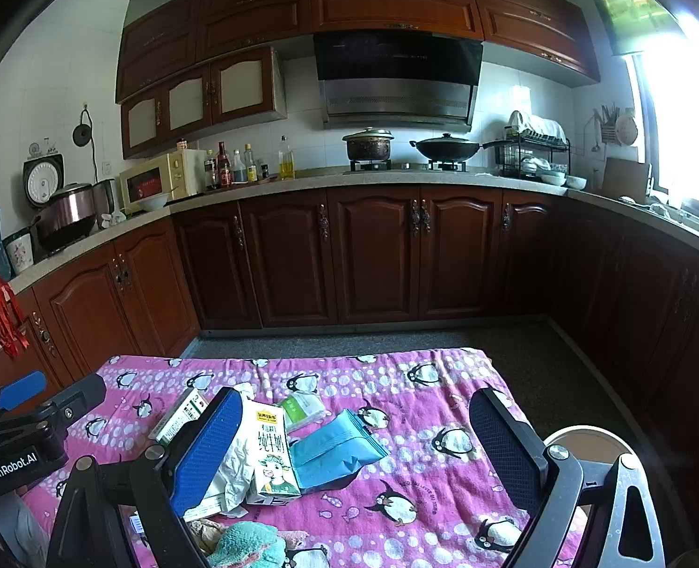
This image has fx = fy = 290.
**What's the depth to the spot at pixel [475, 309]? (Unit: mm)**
1400

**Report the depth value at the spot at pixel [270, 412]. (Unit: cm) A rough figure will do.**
30

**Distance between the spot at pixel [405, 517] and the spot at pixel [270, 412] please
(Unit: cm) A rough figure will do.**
19

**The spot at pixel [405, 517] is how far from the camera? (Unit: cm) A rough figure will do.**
22

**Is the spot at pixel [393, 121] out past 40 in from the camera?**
yes

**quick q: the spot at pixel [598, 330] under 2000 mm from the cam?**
yes

